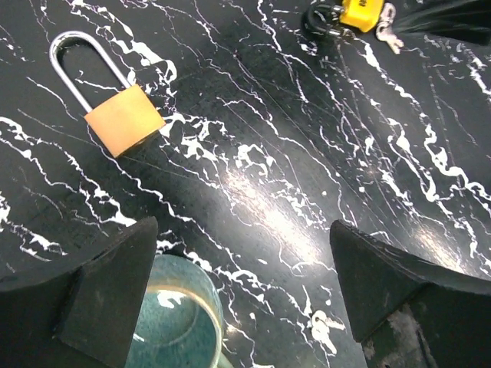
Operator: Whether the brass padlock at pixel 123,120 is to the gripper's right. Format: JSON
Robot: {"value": false}
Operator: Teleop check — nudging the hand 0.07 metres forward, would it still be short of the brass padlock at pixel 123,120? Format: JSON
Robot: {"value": true}
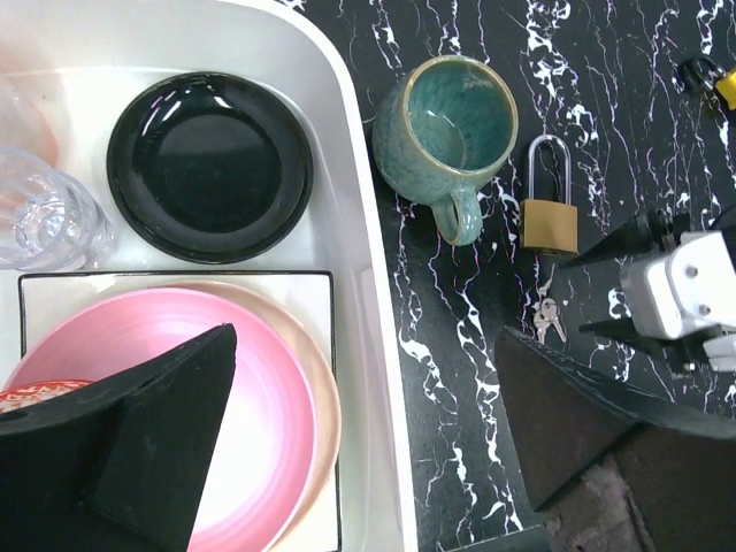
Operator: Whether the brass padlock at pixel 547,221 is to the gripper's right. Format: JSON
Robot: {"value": true}
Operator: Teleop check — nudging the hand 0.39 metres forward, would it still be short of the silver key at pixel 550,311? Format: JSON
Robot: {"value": false}
